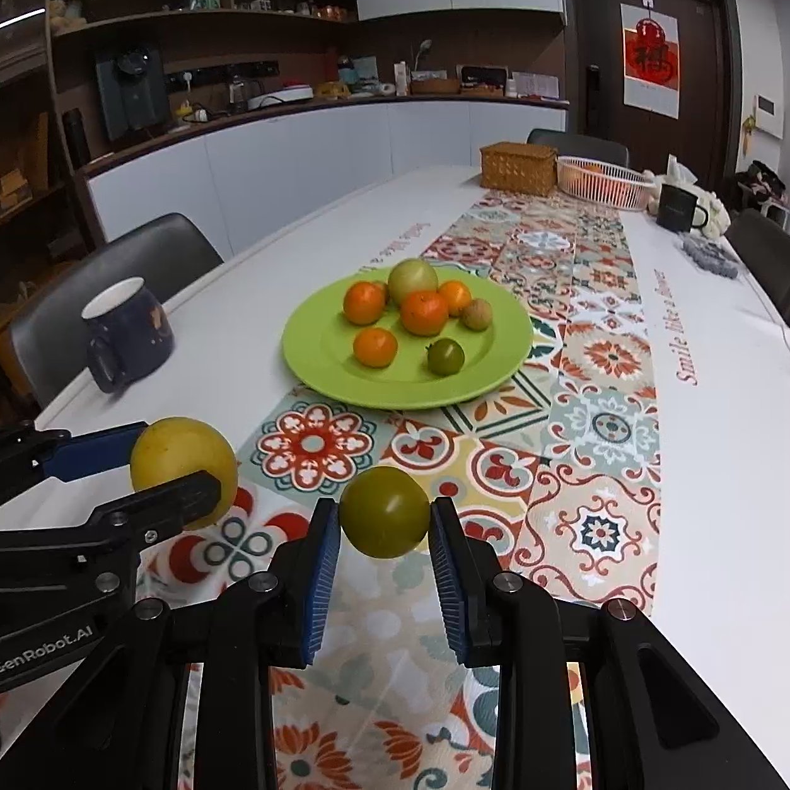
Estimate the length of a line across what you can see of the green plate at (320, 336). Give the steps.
Physical size ≈ 21.5 cm
Edge pixels: (282, 341), (531, 336)
Size in the image = √((531 − 282)² + (341 − 336)²) = 249 px
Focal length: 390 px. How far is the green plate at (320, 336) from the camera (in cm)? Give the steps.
Depth = focal length × physical size ÷ size in the image = 390 × 21.5 ÷ 249 = 33.7 cm
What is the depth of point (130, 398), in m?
0.33
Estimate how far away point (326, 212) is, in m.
0.69
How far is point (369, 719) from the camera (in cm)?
14.1
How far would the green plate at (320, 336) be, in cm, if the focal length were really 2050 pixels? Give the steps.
Depth = focal length × physical size ÷ size in the image = 2050 × 21.5 ÷ 249 = 177.0 cm
